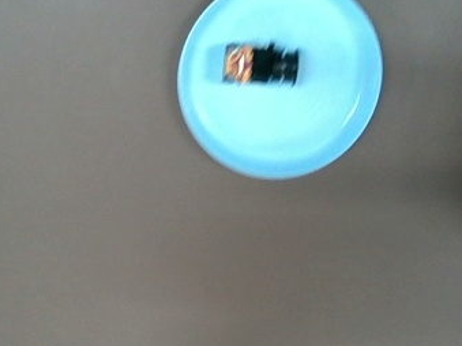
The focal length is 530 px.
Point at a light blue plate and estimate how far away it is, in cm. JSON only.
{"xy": [271, 131], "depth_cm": 51.7}
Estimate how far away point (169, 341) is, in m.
0.61
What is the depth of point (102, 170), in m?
0.55
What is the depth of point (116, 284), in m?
0.59
